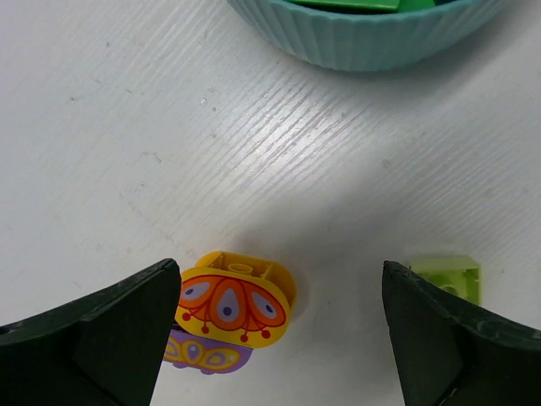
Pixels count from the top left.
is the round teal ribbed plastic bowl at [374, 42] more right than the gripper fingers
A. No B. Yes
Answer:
B. Yes
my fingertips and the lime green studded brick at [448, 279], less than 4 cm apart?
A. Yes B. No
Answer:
B. No
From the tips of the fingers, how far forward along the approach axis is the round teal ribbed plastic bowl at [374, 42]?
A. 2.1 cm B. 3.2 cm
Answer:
B. 3.2 cm
